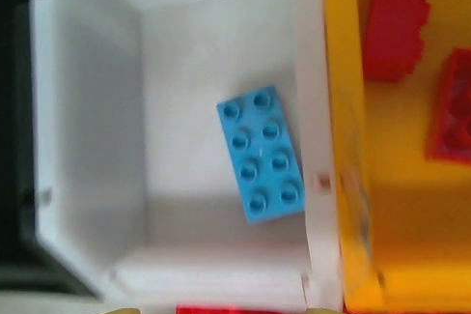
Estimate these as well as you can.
Question: Teleop here, how wide is the blue brick so I can set the jaws? (Unit: centimeters)
Answer: 3.1cm

Question: Give an estimate of the overall length of the blue brick. (Unit: centimeters)
Answer: 6.3cm

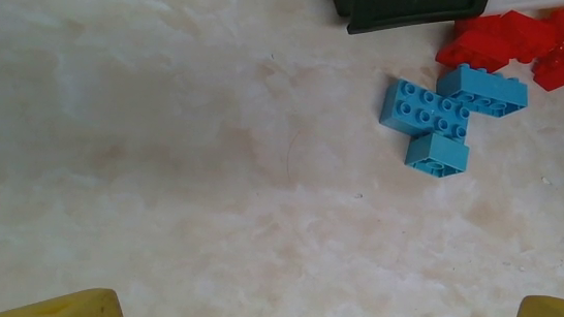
Question: Teleop here, how wide is the eight-stud blue brick near (416,112) so I can set the jaws? (Unit: centimeters)
Answer: 3.4cm

Question: Give an estimate of the overall length of the eight-stud blue brick near (416,112). (Unit: centimeters)
Answer: 6.6cm

